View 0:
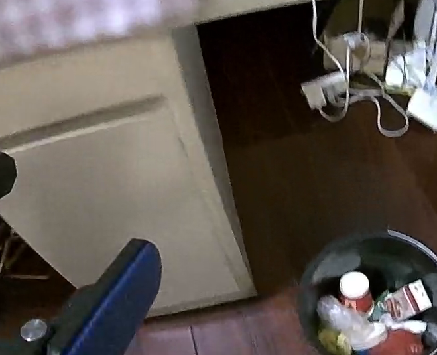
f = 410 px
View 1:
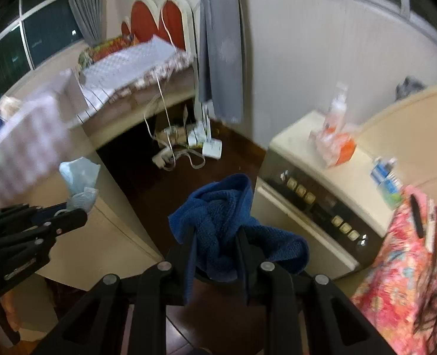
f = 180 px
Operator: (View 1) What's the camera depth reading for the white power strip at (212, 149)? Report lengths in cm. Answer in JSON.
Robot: {"result_cm": 108.1}
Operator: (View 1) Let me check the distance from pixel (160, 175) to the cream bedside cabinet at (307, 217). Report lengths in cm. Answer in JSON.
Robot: {"result_cm": 81.2}
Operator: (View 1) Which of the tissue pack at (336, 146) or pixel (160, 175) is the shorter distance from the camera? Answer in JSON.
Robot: {"result": "tissue pack at (336, 146)"}
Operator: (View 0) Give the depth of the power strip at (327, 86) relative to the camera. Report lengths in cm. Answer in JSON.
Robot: {"result_cm": 109.3}
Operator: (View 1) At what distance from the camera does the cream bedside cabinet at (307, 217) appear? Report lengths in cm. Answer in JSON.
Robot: {"result_cm": 47.4}
